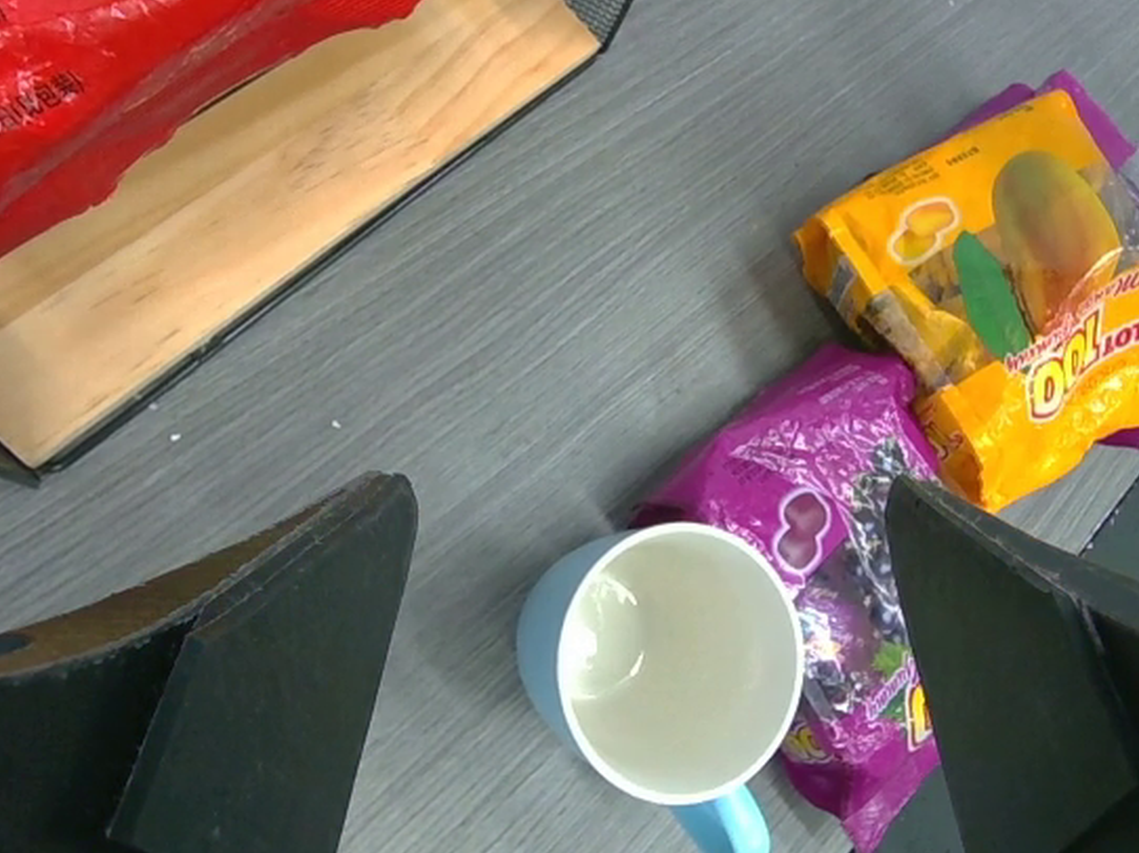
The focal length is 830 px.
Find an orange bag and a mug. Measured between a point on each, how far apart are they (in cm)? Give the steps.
Orange bag: pixel (1022, 335), depth ~ 33.9 cm
Mug: pixel (675, 667), depth ~ 31.4 cm
Gap across the image ~ 19.2 cm
Depth gap = 33.9 - 31.4 = 2.5 cm
Distance = sqrt(gap across the image**2 + depth gap**2) = sqrt(19.2**2 + 2.5**2) = 19.4 cm
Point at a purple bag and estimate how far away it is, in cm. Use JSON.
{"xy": [845, 511], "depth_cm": 32.7}
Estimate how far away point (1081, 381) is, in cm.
34.5
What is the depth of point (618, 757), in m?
0.245
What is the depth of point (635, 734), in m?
0.279
